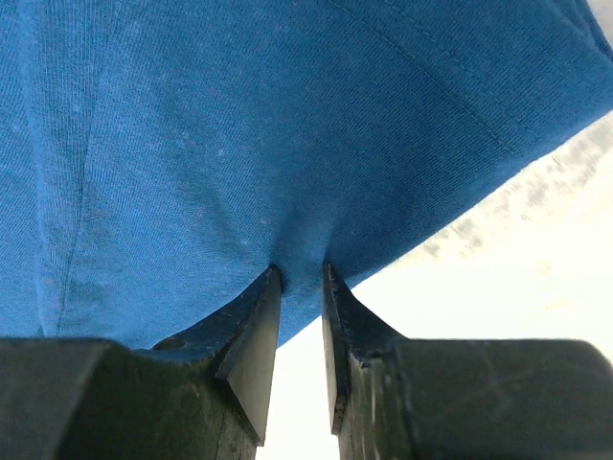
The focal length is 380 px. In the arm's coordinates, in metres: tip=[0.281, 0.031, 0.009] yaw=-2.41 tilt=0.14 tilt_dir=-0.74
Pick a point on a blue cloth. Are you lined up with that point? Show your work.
Blue cloth: pixel (192, 144)
Going straight down, the gripper lands at: (300, 274)
Offset right in the picture ~ -0.031 m
Offset up in the picture ~ 0.057 m
Picture right, in the arm's axes = (cos(yaw), sin(yaw)) = (cos(-2.41), sin(-2.41)) = (-0.744, -0.668)
Picture up, in the arm's axes = (-sin(yaw), cos(yaw)) = (0.668, -0.744)
Move = offset right * picture right + offset up * picture up = -0.031 * (-0.744, -0.668) + 0.057 * (0.668, -0.744) = (0.061, -0.022) m
Target = tip + move = (0.281, 0.031) + (0.061, -0.022) = (0.342, 0.009) m
Length of the move = sqrt(0.061**2 + (-0.022)**2) = 0.065 m
Lined up (within 0.02 m)? 0.065 >= 0.02, so no
